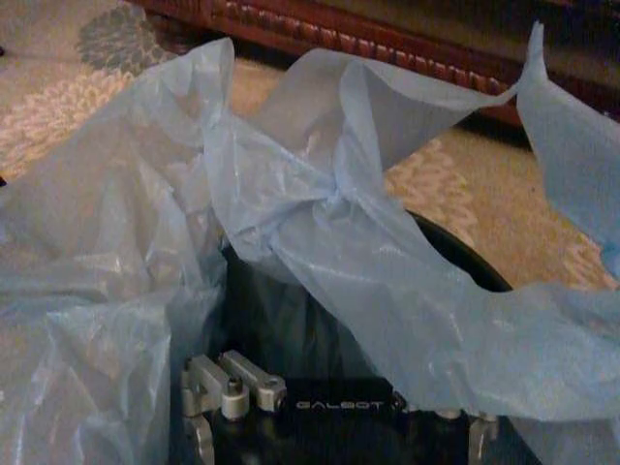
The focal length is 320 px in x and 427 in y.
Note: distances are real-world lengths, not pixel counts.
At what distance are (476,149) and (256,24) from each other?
534 millimetres

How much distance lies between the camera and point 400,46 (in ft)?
2.07

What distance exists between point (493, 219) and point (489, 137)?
214 mm

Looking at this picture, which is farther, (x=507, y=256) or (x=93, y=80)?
(x=93, y=80)

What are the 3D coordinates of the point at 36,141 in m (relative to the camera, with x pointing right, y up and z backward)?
(-0.510, 0.134, -0.574)

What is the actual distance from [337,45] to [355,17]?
53 mm

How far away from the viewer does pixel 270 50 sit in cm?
83.0

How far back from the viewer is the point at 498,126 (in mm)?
766

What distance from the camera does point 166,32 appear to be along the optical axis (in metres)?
0.81

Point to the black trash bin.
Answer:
(465, 263)

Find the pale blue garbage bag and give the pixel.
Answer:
[321,241]

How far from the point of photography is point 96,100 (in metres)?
0.68

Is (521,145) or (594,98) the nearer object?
(594,98)

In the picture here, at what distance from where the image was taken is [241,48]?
83.3 centimetres

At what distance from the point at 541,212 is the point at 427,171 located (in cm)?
22.7

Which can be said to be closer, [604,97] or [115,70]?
[604,97]

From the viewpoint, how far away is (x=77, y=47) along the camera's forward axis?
0.78 m

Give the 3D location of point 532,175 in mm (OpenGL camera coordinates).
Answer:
(477, 104, -681)

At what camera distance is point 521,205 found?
2.066ft
